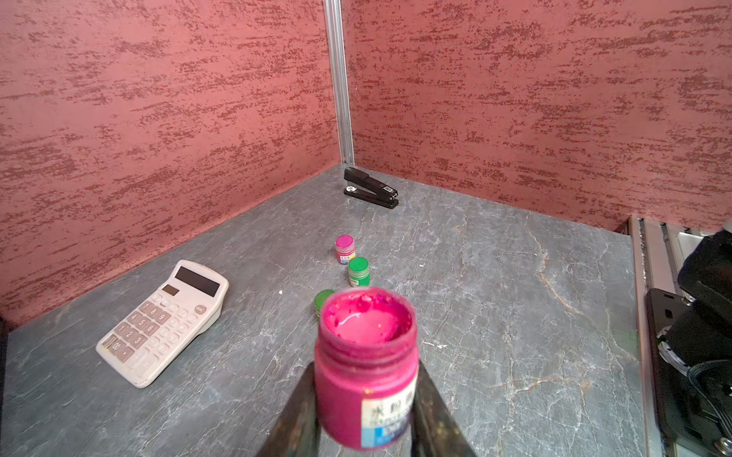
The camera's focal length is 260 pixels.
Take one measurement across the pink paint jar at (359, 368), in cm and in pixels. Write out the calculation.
Physical size ≈ 2.9 cm
Edge pixels: (314, 370), (418, 367)
Apparent size = √((418 - 314)² + (370 - 367)²) = 104 px
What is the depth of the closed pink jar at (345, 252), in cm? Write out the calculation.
Physical size ≈ 4.8 cm
Edge pixels: (344, 235), (347, 264)
Apparent size = √((347 - 344)² + (264 - 235)²) = 29 px
Distance from the camera = focal length · physical size / apparent size = 260 · 4.8 / 29 = 43.0 cm
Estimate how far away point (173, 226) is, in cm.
54.4
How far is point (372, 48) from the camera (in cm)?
67.7
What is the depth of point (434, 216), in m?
0.552
